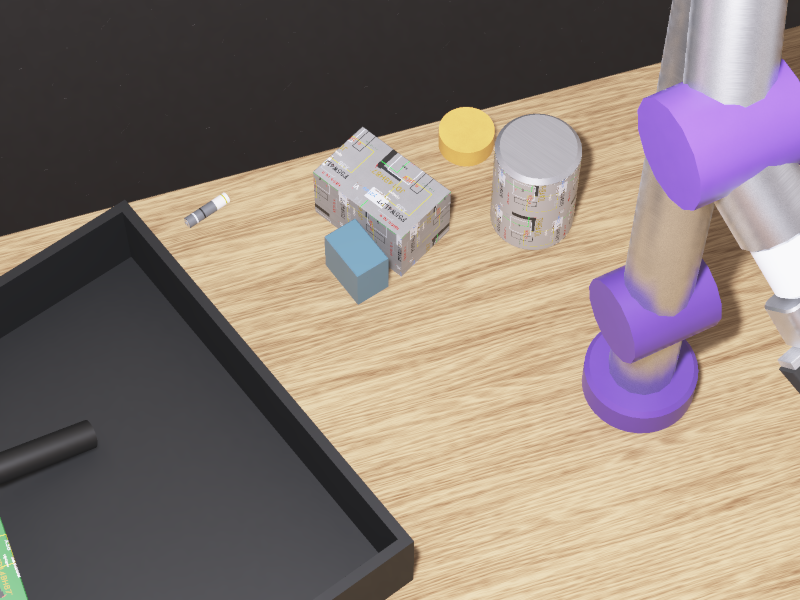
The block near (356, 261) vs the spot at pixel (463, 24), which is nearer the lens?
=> The block near (356, 261).
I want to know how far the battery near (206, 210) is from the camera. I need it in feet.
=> 6.1 ft.
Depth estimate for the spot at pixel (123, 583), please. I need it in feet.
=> 5.6 ft.
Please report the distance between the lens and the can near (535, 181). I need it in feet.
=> 5.8 ft.
